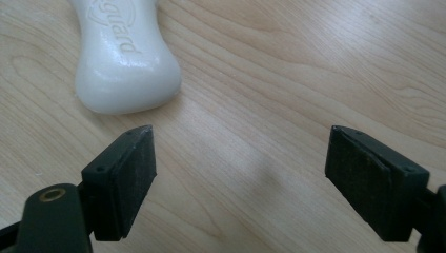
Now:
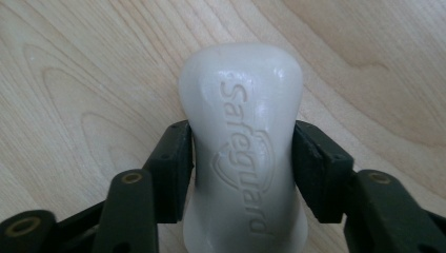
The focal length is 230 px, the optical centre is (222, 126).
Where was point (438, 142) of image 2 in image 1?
[272, 26]
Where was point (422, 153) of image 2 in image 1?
[264, 33]
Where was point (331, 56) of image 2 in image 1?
out of view
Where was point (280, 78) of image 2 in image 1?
out of view
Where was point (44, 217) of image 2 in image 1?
on the gripper
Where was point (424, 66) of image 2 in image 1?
out of view
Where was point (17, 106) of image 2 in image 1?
out of view
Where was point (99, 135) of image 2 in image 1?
[0, 48]
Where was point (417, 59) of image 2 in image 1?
out of view
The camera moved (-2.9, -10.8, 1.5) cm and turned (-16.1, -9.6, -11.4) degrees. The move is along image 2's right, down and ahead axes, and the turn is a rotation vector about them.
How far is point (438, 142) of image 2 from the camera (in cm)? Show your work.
Same point in image 1: (272, 26)
Lens distortion: small
With the camera's turn undone = (272, 26) rotated by (16.1, 9.6, 11.4) degrees = (360, -54)
Parallax in y = -54 − 142 = -196 px
Pixels from centre = -54 − 126 = -180 px
Depth = (focal length × move down − pixels from centre × move ahead) ÷ parallax = (230 × (-10.8) − (-180) × 1.5) ÷ (-196) = (-2484 − (-270)) ÷ (-196) = -2214 ÷ (-196) = 11.3 cm
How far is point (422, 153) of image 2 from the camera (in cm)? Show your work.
Same point in image 1: (264, 33)
Lens distortion: small
With the camera's turn undone = (264, 33) rotated by (16.1, 9.6, 11.4) degrees = (347, -45)
Parallax in y = -45 − 153 = -198 px
Pixels from centre = -45 − 126 = -171 px
Depth = (focal length × move down − pixels from centre × move ahead) ÷ parallax = (230 × (-10.8) − (-171) × 1.5) ÷ (-198) = (-2484 − (-256.5)) ÷ (-198) = -2227.5 ÷ (-198) = 11.2 cm
